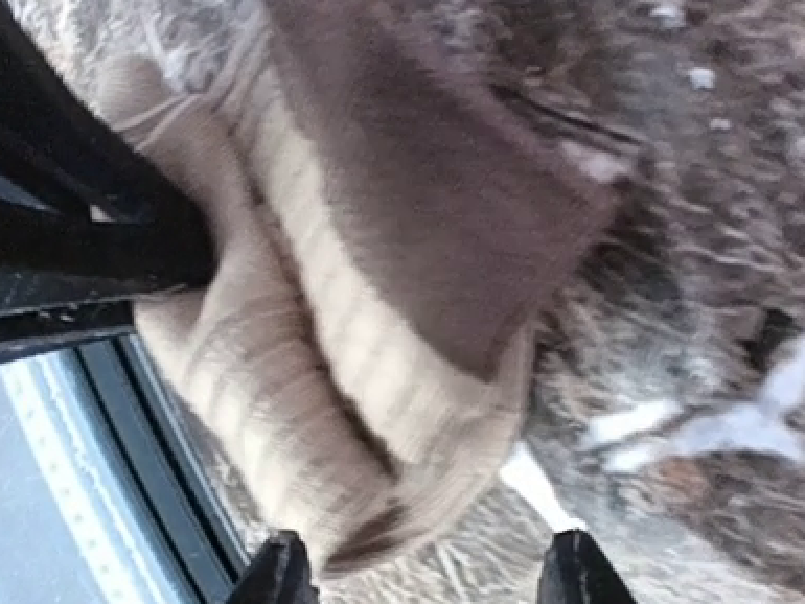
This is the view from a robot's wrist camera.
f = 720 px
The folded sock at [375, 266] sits 41 millimetres from the gripper's fingertips.
